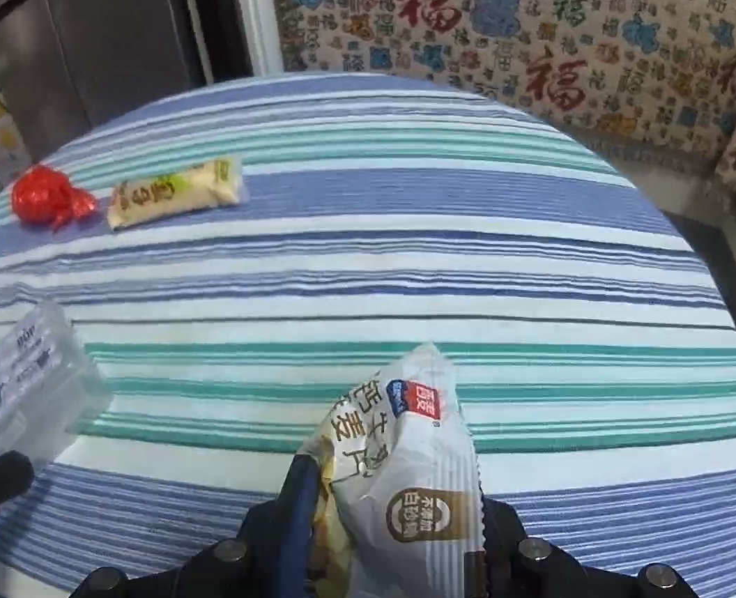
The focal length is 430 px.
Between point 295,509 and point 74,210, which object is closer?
point 295,509

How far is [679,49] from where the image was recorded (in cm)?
52.7

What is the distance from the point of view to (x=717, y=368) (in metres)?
0.153

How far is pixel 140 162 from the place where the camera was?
310mm

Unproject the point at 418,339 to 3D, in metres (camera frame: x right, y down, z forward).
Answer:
(0.020, 0.016, 0.172)

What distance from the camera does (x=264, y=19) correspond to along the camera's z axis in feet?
2.328

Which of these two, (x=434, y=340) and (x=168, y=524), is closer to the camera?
(x=168, y=524)

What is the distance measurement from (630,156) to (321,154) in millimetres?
759

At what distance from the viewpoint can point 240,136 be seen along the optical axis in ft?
1.033

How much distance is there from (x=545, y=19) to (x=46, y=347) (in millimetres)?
821

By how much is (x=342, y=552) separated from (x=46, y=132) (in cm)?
153.5

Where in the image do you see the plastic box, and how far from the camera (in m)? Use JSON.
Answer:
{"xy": [14, 393], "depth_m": 0.123}

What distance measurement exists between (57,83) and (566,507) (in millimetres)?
1408

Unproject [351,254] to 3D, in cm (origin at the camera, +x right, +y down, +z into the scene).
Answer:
(-0.8, -2.2, 20.8)

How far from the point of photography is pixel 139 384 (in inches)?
6.44

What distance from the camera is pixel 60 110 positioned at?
0.955 meters

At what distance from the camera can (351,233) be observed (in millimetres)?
218

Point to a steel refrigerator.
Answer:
(102, 16)

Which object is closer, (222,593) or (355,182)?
(222,593)
